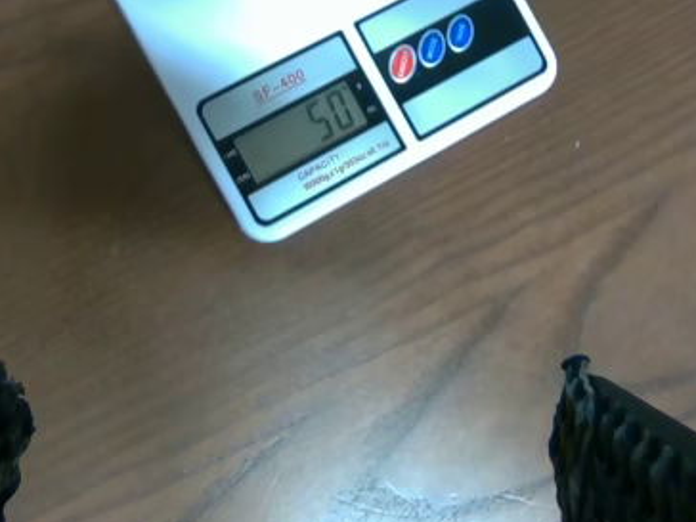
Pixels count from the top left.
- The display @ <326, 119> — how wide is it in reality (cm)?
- 2.0 cm
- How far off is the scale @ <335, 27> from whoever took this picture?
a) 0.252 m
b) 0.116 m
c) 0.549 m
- a
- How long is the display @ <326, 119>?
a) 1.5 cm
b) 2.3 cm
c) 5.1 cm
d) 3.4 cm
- c
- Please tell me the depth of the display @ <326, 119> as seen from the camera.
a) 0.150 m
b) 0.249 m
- b
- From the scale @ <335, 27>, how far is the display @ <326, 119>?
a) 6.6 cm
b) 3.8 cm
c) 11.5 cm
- b
